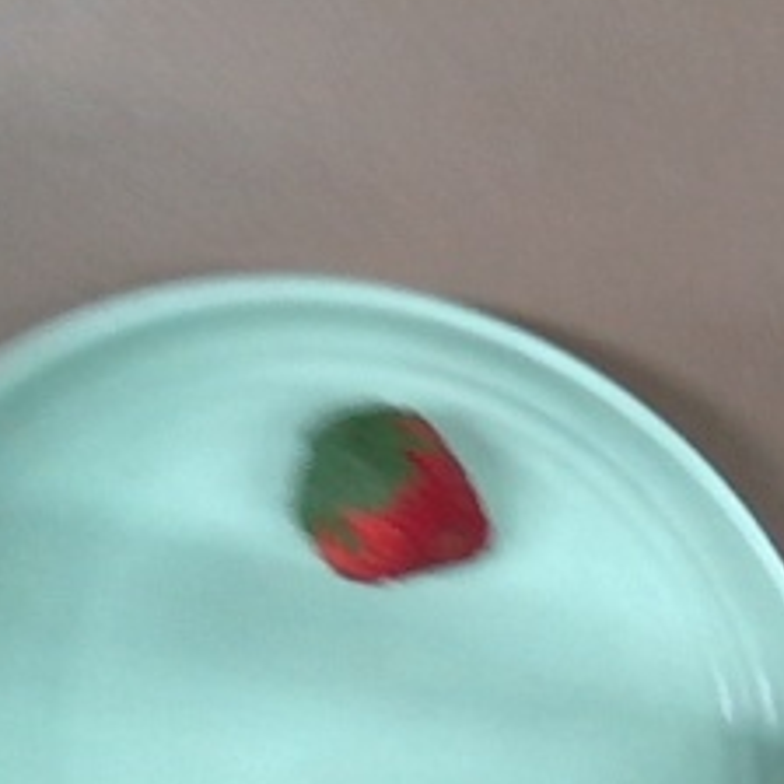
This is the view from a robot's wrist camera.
1. Looking at the strawberry at 390,505, how wide is it? I need it in mm. Leave out the unit.
29
2. Give the depth of the pale mint-green plate at 78,649 relative to the camera. I need it in mm. Leave out the unit.
268
3. What is the distance between the strawberry at 390,505 and the pale mint-green plate at 78,649, measured point to point? I need it in mm. Leave out the unit.
82
